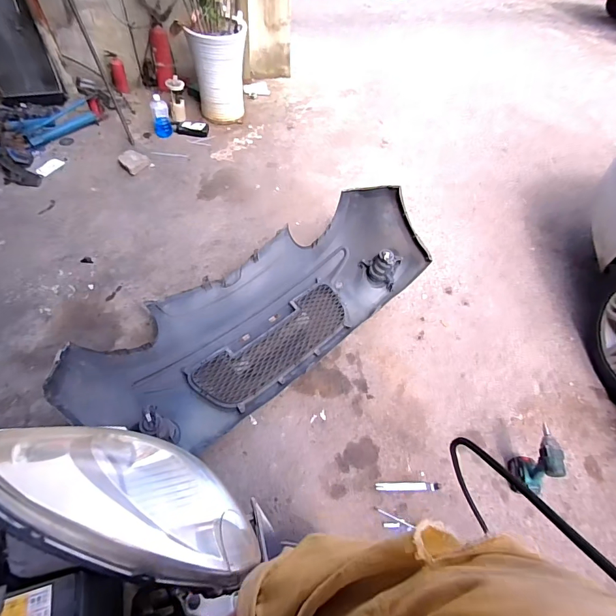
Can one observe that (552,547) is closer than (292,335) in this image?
Yes

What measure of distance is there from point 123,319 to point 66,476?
4.791ft

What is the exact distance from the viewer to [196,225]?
239.3 centimetres

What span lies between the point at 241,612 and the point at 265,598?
0.03 meters

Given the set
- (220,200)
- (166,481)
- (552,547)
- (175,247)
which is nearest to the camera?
(166,481)

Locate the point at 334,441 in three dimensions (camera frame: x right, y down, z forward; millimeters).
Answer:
(108, 544, 1581)

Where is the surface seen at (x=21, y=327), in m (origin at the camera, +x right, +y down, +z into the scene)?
(-1.405, 0.098, 1.899)

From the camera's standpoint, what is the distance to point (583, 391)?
178.2cm

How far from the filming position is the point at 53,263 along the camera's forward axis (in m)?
2.19

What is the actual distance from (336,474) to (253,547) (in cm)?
84.4

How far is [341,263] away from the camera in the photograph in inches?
82.20

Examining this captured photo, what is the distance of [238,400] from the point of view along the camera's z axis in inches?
63.80

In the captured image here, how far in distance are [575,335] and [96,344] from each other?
92.11 inches

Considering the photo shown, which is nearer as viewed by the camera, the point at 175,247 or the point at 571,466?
the point at 571,466

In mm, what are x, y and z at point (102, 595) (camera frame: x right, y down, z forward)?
(-334, 468, 631)

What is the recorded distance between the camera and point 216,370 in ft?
5.54

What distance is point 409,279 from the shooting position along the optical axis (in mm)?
1951

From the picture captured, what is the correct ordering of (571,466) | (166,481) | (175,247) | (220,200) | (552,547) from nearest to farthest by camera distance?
(166,481), (552,547), (571,466), (175,247), (220,200)

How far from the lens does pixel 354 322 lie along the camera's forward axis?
1.93m

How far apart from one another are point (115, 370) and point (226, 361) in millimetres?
446

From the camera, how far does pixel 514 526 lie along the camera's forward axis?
1379 mm

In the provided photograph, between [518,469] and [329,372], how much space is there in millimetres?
821

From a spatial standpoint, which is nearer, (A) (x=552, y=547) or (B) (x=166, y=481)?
(B) (x=166, y=481)
